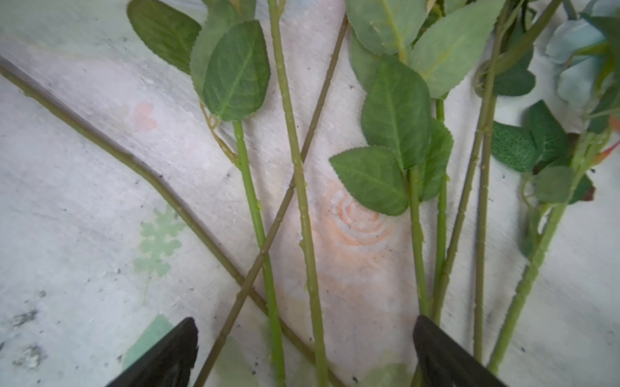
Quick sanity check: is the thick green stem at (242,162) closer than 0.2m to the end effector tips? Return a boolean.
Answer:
true
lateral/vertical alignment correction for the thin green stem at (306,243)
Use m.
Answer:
0.001m right, 0.016m up
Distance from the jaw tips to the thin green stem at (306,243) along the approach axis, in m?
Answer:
around 0.034m
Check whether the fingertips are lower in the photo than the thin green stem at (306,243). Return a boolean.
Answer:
true
